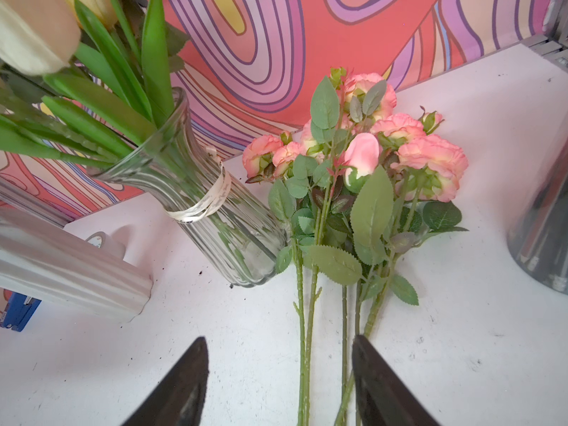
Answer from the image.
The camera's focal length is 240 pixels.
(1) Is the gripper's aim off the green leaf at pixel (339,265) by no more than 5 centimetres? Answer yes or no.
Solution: No
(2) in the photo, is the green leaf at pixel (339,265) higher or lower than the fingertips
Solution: Higher
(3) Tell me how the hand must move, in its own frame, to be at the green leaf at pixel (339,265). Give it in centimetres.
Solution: 5.7 centimetres right / 6.5 centimetres down / 13.2 centimetres forward
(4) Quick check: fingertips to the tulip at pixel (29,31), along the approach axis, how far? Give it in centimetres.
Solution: Approx. 6.6 centimetres
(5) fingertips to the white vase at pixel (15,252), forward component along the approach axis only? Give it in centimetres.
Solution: Approx. 15.2 centimetres
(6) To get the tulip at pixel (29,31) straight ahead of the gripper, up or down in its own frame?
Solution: Up
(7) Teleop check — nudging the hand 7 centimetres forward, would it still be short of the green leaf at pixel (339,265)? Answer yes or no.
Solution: Yes
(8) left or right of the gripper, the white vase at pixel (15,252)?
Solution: Left
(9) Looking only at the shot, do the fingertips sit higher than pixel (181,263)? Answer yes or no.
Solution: No
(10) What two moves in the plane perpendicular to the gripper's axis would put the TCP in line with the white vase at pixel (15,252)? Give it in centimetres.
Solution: 29.6 centimetres left / 6.6 centimetres down
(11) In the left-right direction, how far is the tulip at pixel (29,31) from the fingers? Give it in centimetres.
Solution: 11.5 centimetres left
